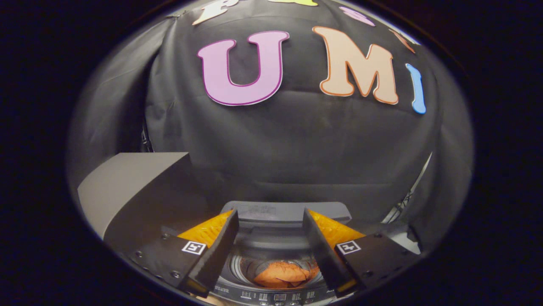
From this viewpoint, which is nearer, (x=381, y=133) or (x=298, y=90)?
(x=298, y=90)

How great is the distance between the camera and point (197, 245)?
64mm

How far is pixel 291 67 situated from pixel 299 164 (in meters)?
0.357

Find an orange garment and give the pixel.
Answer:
[284, 274]

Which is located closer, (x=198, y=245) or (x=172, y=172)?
(x=198, y=245)

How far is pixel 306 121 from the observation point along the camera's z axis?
39.3cm

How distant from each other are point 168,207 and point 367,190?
0.701 m

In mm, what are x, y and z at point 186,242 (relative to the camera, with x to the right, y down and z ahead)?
(-61, 66, 64)

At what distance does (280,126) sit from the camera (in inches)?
16.31

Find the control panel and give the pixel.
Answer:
[275, 296]

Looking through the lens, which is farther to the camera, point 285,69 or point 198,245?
point 285,69

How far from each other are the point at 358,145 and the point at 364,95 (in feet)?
0.646

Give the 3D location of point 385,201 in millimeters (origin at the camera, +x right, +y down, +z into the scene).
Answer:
(634, 281, 575)

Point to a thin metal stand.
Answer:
(410, 193)

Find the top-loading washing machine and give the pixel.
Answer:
(271, 249)

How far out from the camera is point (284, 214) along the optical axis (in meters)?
0.342

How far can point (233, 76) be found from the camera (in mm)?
337

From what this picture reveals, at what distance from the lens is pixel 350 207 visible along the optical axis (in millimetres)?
587

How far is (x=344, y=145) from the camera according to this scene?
417 millimetres

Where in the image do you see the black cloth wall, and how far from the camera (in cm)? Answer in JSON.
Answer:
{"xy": [297, 140], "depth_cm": 43.2}

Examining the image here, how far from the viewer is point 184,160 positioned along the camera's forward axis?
231 millimetres

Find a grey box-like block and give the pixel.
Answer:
(131, 191)

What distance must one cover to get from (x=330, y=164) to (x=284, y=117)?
0.245m
